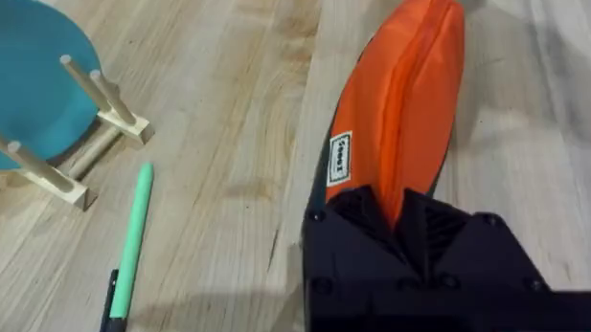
<question>depth of the spot at (430, 171)
No need to be exact.</question>
<answer>9in</answer>
<question>Tell me the distance from the camera to the spot at (232, 97). No need to be exact.</question>
<answer>12in</answer>
<question>What is the distance between the camera and the spot at (343, 114)? No need to be exact.</question>
<answer>9in</answer>
<question>Please tell me whether the spot at (92, 184) or the spot at (488, 251) is farther from the camera.</question>
<answer>the spot at (92, 184)</answer>
<question>Guess how far the spot at (98, 108) is from the lens. No need to be exact.</question>
<answer>11in</answer>
